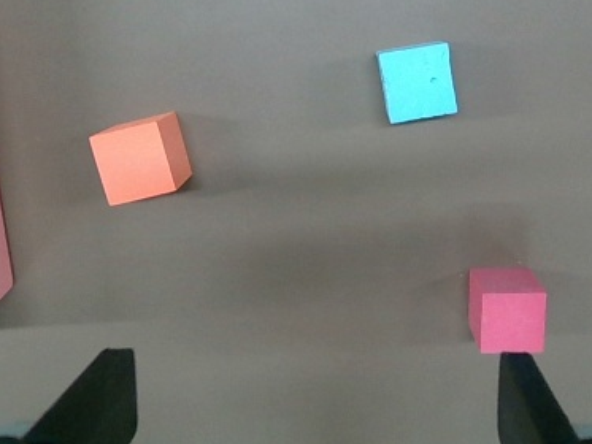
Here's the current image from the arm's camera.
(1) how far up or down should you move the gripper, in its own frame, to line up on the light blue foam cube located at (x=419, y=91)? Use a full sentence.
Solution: For the arm to point straight at the light blue foam cube located at (x=419, y=91), its up/down shift in the gripper frame is 0.067 metres up.
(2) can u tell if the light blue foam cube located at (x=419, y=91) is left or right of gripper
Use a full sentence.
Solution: In this image, the light blue foam cube located at (x=419, y=91) sits on the gripper's right.
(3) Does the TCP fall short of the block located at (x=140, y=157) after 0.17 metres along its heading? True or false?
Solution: True.
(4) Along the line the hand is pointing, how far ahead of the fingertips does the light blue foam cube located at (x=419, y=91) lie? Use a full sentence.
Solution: Counting only the direction the gripper points, the light blue foam cube located at (x=419, y=91) is ahead of the jaw tips by 0.356 metres.
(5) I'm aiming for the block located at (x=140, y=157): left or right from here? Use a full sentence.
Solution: For alignment with the block located at (x=140, y=157), the direction of travel is left.
